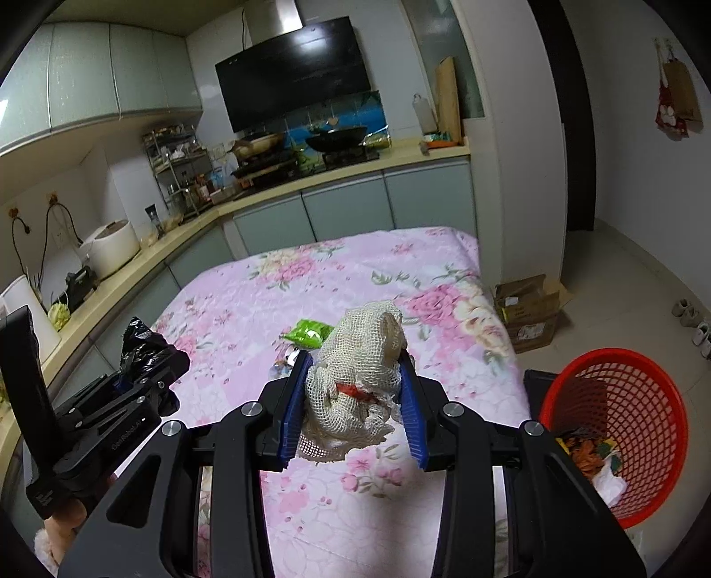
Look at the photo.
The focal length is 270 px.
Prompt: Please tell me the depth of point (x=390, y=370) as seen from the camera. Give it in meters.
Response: Close to 0.105 m.

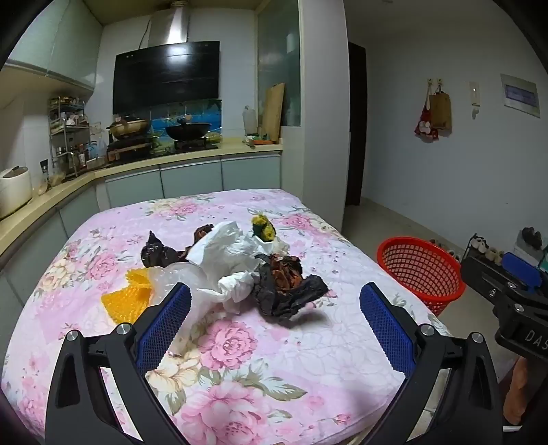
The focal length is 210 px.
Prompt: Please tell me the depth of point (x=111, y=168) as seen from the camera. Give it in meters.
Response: Close to 0.904 m.

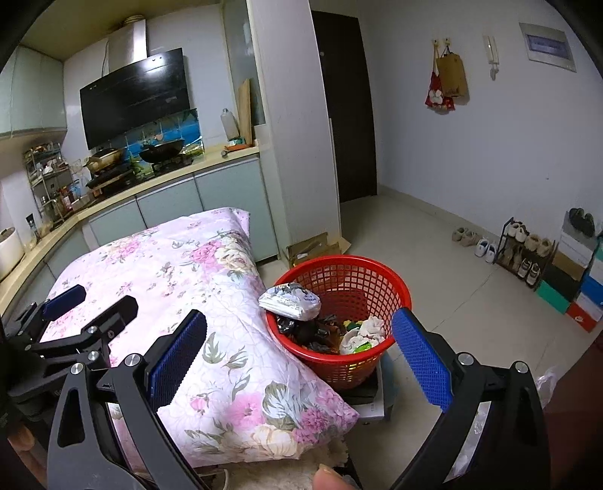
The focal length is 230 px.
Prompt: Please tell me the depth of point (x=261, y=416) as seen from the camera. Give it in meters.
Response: Close to 0.173 m.

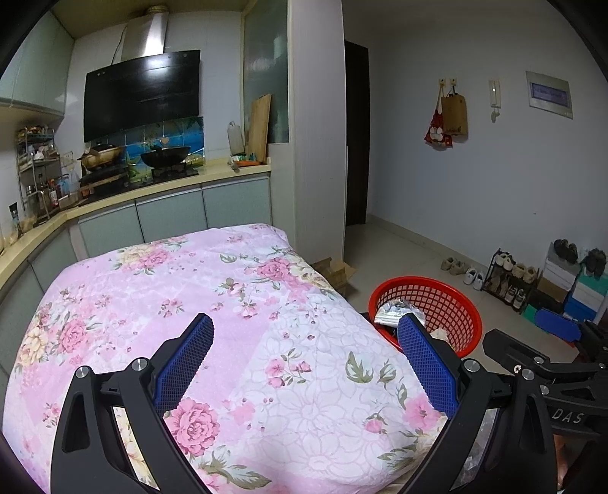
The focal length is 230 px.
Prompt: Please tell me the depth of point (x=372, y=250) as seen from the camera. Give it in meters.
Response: Close to 1.977 m.

